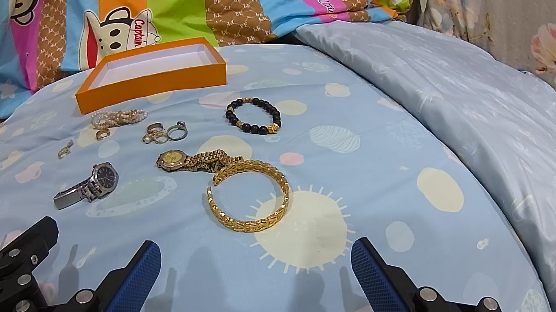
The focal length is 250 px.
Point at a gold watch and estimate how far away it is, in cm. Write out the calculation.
Pixel: (194, 160)
Opposite edges: (156, 162), (243, 160)
Span in the image = √((243 − 156)² + (162 − 160)²) = 87 px
Physical span ≈ 7.2 cm
Distance from the camera = focal length × physical span / span in the image = 250 × 7.2 / 87 = 20.7 cm
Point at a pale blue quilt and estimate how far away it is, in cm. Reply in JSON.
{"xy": [459, 97], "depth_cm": 27.0}
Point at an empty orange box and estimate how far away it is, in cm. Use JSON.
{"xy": [152, 77], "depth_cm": 27.7}
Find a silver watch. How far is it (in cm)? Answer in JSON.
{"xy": [88, 187], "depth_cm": 16.9}
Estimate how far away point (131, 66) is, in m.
0.406
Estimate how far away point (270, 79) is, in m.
0.334
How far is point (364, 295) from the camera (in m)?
0.123
